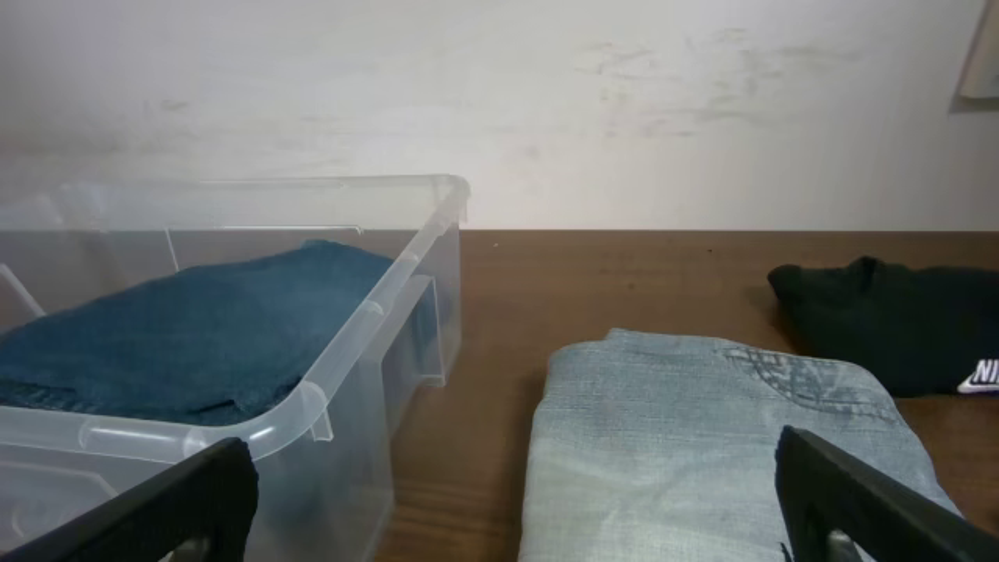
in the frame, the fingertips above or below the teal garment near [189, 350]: below
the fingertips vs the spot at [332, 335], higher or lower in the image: lower
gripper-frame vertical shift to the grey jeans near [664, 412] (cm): down 10.7
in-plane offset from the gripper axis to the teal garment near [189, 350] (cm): left 20.5 and down 11.1
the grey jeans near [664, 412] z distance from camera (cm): 27.2
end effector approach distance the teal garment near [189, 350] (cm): 21.2
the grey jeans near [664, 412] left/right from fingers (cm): right 9.0
